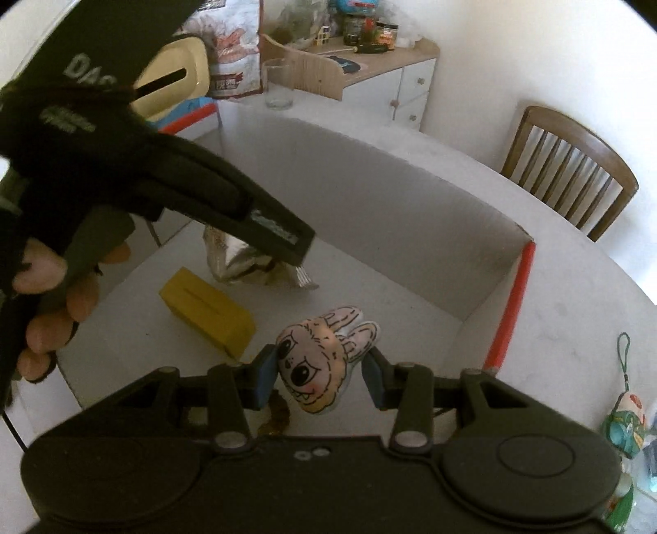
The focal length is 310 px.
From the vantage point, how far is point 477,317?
19.3 cm

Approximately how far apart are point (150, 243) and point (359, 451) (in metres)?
0.263

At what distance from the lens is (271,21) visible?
1.584 feet

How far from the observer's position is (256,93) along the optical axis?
0.460 meters

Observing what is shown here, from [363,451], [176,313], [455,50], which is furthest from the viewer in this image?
[455,50]

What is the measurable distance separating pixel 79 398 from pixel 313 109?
1.588ft

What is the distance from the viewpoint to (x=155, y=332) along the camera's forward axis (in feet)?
0.705

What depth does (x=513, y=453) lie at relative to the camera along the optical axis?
0.045 meters

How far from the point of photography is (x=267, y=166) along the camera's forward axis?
249mm

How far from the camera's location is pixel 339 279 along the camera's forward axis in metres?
0.251

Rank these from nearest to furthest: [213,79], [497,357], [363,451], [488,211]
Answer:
[363,451] → [497,357] → [488,211] → [213,79]

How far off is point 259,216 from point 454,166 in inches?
13.68

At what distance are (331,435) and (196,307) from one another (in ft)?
0.407

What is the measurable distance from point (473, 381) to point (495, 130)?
3.428 ft

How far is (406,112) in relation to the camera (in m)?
0.773

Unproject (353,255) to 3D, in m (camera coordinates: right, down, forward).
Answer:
(0.026, -0.022, 0.261)

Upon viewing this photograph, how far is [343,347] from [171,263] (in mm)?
199

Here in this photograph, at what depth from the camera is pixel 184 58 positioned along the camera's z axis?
0.335m

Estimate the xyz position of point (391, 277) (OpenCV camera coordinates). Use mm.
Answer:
(56, -3, 251)

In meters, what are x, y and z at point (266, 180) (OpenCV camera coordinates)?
(-0.052, -0.091, 0.263)

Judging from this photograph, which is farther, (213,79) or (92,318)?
(213,79)

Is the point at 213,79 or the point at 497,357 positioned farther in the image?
the point at 213,79
